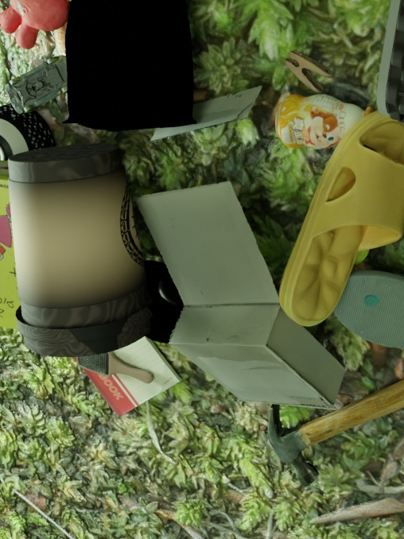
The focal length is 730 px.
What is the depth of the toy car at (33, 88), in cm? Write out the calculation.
Opposite edges: (10, 101), (67, 70)
Actual size ~ 8.7 cm
Apparent size = sqrt((67 - 10)**2 + (101 - 70)**2) = 65 px
Distance = focal length * actual size / apparent size = 730 * 8.7 / 65 = 97.7 cm
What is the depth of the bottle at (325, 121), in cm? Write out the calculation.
Opposite edges: (273, 113), (366, 113)
Actual size ~ 10.6 cm
Apparent size = 366 - 273 = 93 px
Distance = focal length * actual size / apparent size = 730 * 10.6 / 93 = 83.2 cm
